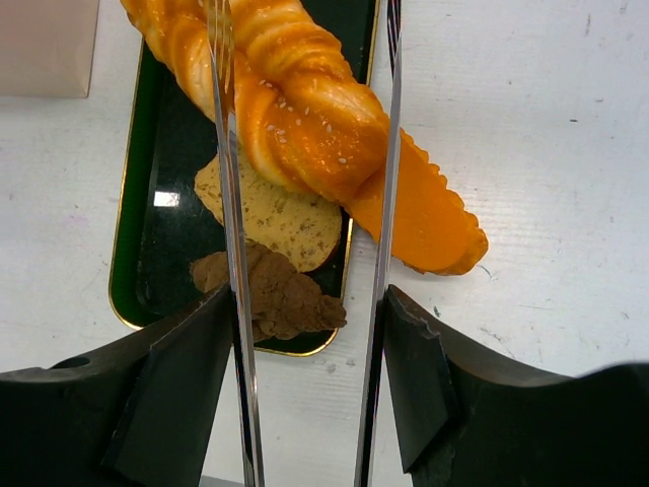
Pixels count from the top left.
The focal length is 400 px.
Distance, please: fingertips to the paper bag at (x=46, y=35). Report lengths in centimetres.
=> 30.9 cm away.
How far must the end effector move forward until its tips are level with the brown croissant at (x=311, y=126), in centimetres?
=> The brown croissant at (x=311, y=126) is 10.6 cm ahead.
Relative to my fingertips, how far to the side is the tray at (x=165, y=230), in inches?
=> 4.8 in to the left, approximately.
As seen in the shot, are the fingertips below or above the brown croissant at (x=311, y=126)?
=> In the shot, the fingertips are below the brown croissant at (x=311, y=126).
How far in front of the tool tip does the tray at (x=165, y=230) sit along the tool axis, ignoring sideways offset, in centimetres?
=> Approx. 13.1 cm.
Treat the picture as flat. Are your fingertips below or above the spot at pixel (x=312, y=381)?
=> The fingertips appear above the spot at pixel (x=312, y=381) in the picture.
